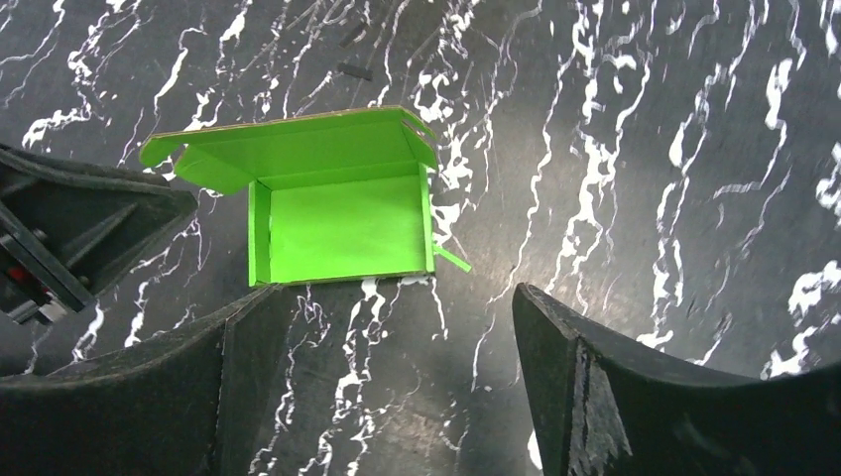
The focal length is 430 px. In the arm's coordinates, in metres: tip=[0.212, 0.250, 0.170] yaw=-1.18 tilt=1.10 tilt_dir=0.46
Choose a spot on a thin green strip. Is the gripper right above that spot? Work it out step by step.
Thin green strip: pixel (442, 252)
Going straight down, the gripper lands at: (439, 316)
Gap right in the picture ≈ 0.003 m
Gap up in the picture ≈ 0.045 m
Picture right, in the arm's axes = (cos(yaw), sin(yaw)) = (cos(-1.18), sin(-1.18)) = (0.381, -0.925)
Picture up, in the arm's axes = (-sin(yaw), cos(yaw)) = (0.925, 0.381)
Move = gap right × picture right + gap up × picture up = 0.003 × (0.381, -0.925) + 0.045 × (0.925, 0.381) = (0.043, 0.014) m
Target = tip + move = (0.212, 0.250) + (0.043, 0.014) = (0.255, 0.264) m
Length of the move = √(0.043² + 0.014²) = 0.045 m
Lined up (within 0.02 m)? 0.045 ≥ 0.02, so no
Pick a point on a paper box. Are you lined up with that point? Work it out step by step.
Paper box: pixel (331, 168)
Going straight down, the gripper lands at: (439, 316)
Gap right in the picture ≈ -0.068 m
Gap up in the picture ≈ 0.098 m
Picture right, in the arm's axes = (cos(yaw), sin(yaw)) = (cos(-1.18), sin(-1.18)) = (0.381, -0.925)
Picture up, in the arm's axes = (-sin(yaw), cos(yaw)) = (0.925, 0.381)
Move = gap right × picture right + gap up × picture up = -0.068 × (0.381, -0.925) + 0.098 × (0.925, 0.381) = (0.065, 0.100) m
Target = tip + move = (0.212, 0.250) + (0.065, 0.100) = (0.277, 0.350) m
Length of the move = √(0.065² + 0.100²) = 0.119 m
Lined up (within 0.02 m)? 0.119 ≥ 0.02, so no
